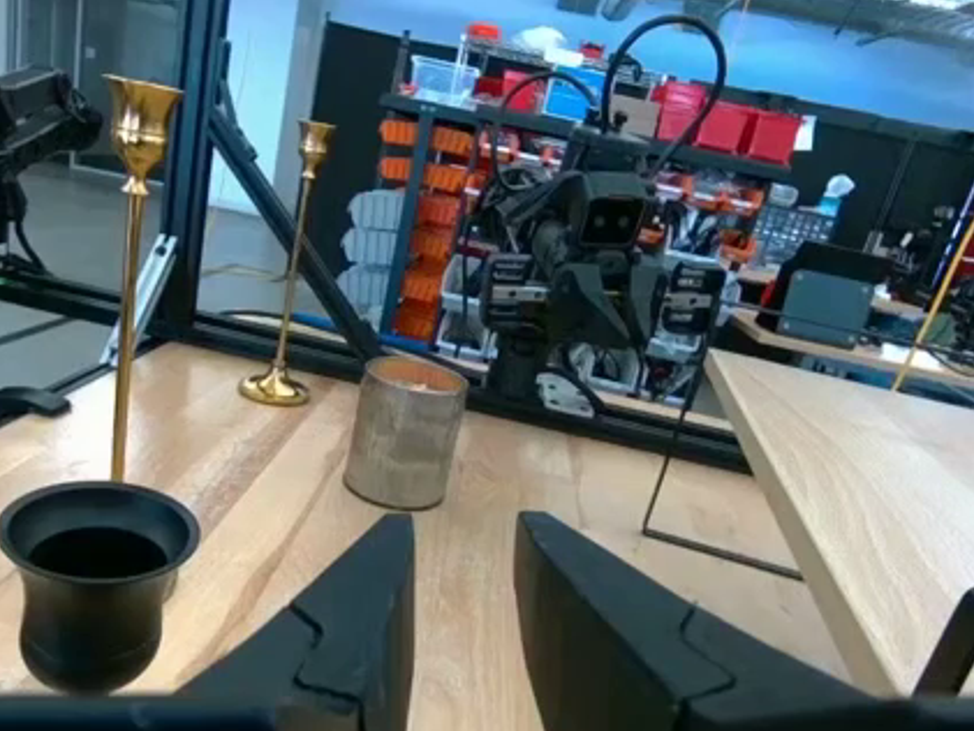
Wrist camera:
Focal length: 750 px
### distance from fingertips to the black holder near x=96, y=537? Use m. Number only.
0.074

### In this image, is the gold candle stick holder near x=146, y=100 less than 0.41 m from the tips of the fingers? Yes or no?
yes

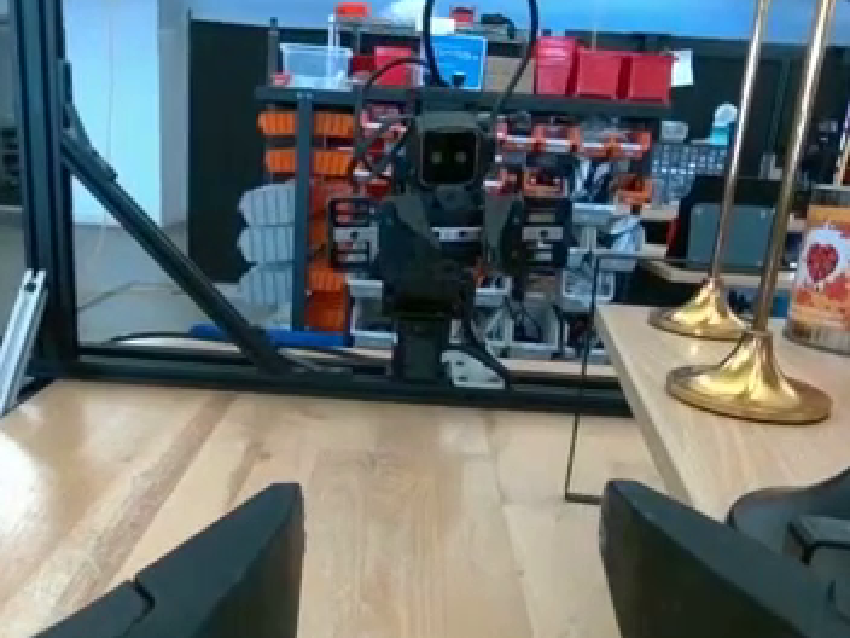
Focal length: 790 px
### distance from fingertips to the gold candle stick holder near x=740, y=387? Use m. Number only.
0.259

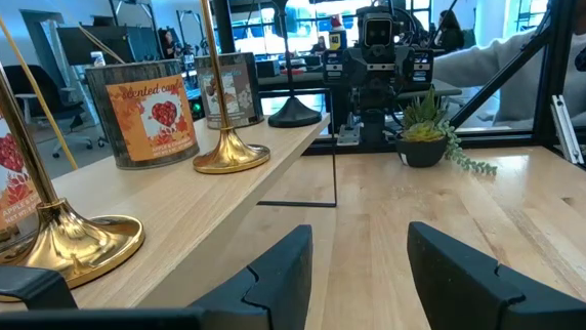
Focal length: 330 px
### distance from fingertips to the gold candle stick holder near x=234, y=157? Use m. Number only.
0.188

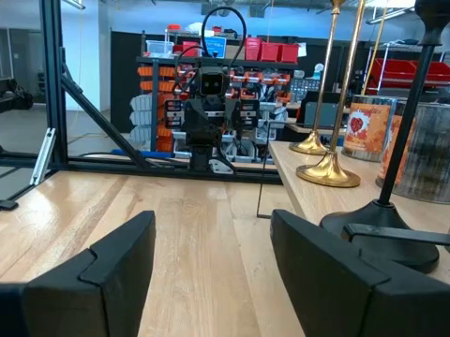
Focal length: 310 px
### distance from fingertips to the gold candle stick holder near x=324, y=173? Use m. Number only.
0.261

